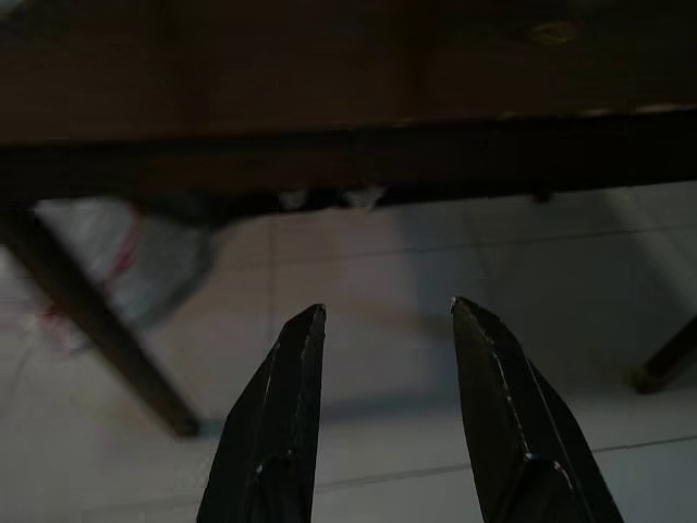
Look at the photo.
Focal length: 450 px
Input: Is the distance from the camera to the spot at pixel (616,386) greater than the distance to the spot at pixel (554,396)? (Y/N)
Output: Y.
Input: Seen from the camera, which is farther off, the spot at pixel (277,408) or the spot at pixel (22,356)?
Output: The spot at pixel (22,356).
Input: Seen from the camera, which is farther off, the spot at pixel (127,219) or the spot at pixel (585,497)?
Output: The spot at pixel (127,219).
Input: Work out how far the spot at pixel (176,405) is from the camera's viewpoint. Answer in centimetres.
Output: Around 77.5 centimeters.
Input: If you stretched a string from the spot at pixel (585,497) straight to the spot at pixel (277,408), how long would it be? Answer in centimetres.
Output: Around 4.8 centimeters.
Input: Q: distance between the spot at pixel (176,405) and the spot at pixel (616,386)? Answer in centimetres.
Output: Around 84.2 centimeters.
